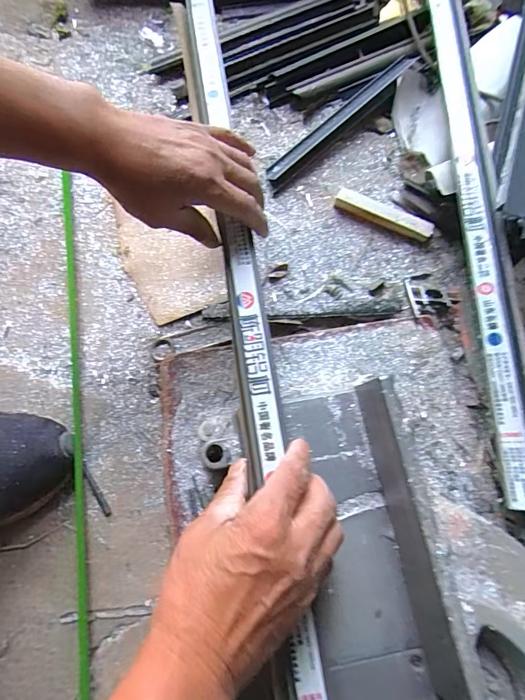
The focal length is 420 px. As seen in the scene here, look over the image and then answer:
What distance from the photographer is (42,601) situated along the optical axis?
0.43 meters

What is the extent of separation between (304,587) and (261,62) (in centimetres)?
64.4

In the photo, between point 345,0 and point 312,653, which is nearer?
point 312,653

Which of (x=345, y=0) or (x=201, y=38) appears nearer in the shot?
(x=201, y=38)

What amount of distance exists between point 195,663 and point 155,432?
0.866 ft

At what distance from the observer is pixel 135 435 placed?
0.47 metres

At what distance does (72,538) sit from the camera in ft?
1.45

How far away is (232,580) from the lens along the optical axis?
25.3 cm

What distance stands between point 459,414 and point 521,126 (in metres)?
0.33

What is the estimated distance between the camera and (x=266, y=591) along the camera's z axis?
0.26 m

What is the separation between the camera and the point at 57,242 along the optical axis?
0.53m

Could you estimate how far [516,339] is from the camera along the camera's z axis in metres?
0.42

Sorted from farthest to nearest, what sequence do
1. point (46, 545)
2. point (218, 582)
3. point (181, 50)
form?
point (181, 50)
point (46, 545)
point (218, 582)

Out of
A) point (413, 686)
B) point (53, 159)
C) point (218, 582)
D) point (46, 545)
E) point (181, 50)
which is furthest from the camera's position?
point (181, 50)

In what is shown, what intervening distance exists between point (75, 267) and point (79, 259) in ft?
0.04

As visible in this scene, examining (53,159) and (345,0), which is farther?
(345,0)

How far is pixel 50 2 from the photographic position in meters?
0.60

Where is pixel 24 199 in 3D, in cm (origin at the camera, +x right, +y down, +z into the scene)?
(-32.0, -20.3, 54.2)

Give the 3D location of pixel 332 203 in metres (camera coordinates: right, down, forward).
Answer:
(0.090, -0.193, 0.548)

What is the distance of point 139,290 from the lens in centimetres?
51.3

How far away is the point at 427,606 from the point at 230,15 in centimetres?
77.9

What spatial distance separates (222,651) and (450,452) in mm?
308

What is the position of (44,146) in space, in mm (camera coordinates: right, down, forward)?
(-157, -146, 289)
